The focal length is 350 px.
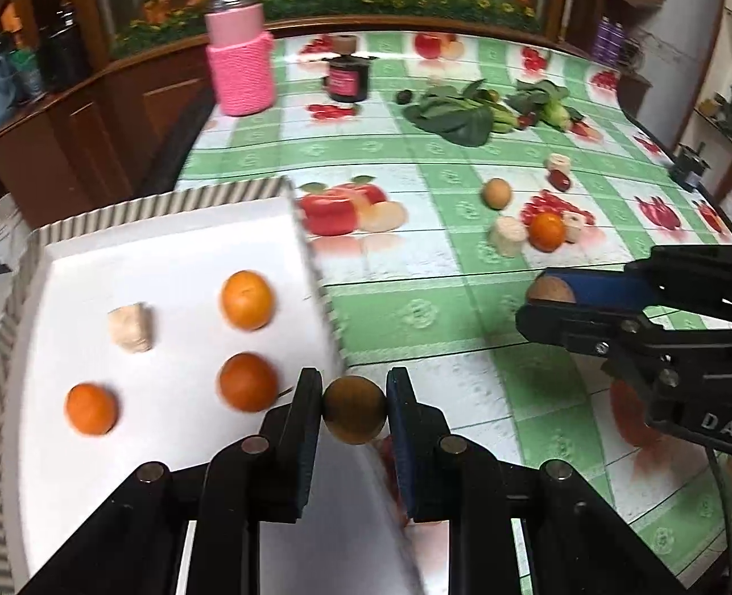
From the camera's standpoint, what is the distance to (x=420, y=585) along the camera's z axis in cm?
12.7

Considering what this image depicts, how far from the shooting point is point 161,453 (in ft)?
0.490

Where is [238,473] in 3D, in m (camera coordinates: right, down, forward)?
(-0.028, 0.039, 0.067)

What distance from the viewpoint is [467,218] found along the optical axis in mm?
278

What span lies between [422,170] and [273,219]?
15.1 cm

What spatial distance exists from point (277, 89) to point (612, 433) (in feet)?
1.825

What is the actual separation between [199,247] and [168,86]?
1.146 m

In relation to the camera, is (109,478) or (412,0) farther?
(412,0)

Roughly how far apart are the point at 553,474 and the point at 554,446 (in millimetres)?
132

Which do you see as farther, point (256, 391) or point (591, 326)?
point (256, 391)

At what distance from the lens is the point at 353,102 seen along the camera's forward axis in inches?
16.04

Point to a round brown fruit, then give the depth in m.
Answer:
(354, 408), 0.110 m

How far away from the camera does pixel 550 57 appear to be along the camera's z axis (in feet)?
1.564

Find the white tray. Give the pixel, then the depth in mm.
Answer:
[171, 239], 235 mm

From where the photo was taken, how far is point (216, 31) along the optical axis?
0.945 ft

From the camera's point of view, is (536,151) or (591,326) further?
(536,151)

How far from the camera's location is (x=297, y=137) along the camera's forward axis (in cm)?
34.7

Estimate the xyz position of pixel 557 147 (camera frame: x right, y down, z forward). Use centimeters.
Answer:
(25.0, -19.1, 37.4)

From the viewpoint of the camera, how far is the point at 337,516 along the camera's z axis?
0.145m
